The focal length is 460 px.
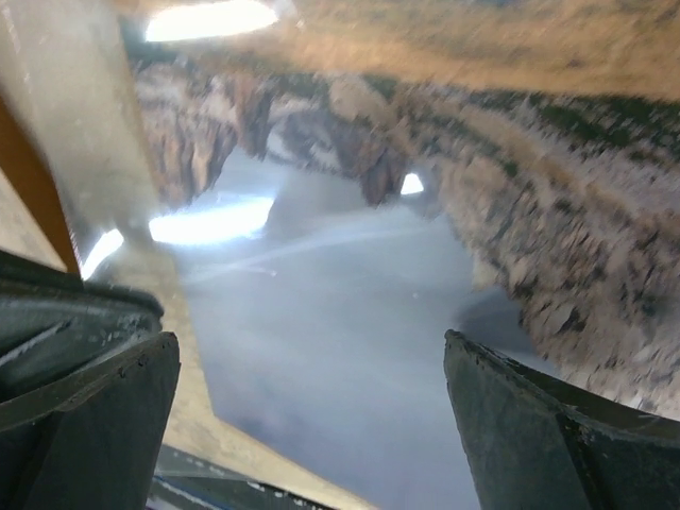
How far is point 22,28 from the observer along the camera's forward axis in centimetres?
18.7

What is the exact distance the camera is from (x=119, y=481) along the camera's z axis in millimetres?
98

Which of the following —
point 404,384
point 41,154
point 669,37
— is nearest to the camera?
point 669,37

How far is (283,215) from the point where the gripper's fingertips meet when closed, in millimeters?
48

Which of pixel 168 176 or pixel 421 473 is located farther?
pixel 421 473

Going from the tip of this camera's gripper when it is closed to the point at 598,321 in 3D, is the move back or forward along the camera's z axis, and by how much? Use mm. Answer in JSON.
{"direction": "back", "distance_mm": 19}

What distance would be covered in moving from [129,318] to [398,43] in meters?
0.146

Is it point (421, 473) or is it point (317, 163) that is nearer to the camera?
point (317, 163)

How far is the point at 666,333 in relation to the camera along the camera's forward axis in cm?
12.1

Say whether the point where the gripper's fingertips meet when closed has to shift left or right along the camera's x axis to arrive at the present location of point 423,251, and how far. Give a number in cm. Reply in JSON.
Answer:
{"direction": "right", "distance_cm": 3.5}

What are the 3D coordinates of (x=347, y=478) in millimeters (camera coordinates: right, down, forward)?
(4, 120, 245)

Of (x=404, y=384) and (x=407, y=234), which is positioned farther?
(x=404, y=384)

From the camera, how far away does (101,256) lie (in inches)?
10.27

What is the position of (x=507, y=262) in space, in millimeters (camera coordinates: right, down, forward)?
(47, 2, 132)

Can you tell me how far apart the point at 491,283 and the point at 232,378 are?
0.541 feet

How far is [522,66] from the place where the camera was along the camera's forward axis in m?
0.105

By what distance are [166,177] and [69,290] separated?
2.33 inches

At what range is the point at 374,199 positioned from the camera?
143mm

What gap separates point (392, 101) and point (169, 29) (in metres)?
0.079

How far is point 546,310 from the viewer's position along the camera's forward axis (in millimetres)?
134

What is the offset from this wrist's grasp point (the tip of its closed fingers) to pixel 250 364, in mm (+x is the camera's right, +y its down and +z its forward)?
(-36, 28, 86)

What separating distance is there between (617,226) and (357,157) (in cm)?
7.0

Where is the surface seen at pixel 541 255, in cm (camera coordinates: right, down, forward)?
(5.4, 0.0, 12.6)

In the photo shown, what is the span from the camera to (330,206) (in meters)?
0.152

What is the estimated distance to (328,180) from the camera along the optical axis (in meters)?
0.147

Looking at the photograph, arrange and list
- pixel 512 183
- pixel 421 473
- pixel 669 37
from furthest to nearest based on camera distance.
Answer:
pixel 421 473
pixel 512 183
pixel 669 37

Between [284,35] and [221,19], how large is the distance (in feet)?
0.073
